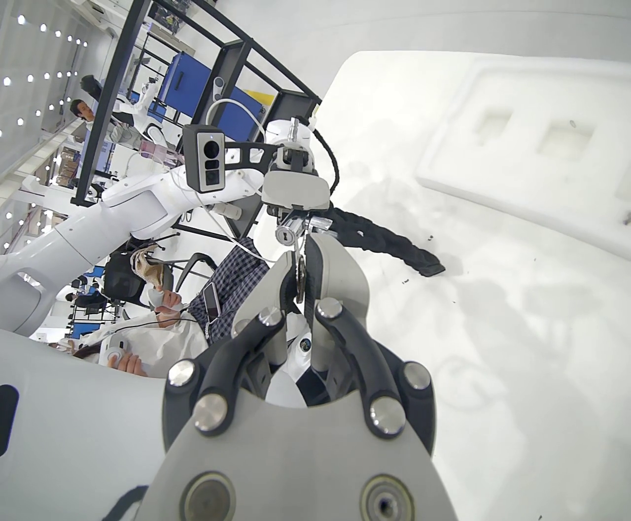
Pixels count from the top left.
What's the additional depth of pixel <395, 156> compared with pixel <329, 214> (centimeters)? Answer in a sentence.
Answer: The gap is 23.8 centimeters.
How far is the key at pixel <299, 274> located from pixel <329, 214> (centimeters)? Tell me briefly.
Answer: Estimated: 11.1 centimeters.
What is the depth value of the key at pixel <299, 274> (centimeters)? Tell me briefly.
Answer: Estimated at 11.8 centimeters.
How far does pixel <227, 126> lie from the point of view of this shot (centimeters)? Tell me briefly.
Answer: Roughly 199.8 centimeters from the viewpoint.
I need the depth offset of pixel <243, 83> relative to pixel <511, 376>, please. Measure in centimeters. Answer in a sentence.
Answer: Pixel <243, 83> is farther by 236.7 centimeters.
Find the distance between pixel <276, 10> and the camera. Measure in centimeters. Tell me briefly.
Answer: 249.1 centimeters, roughly.
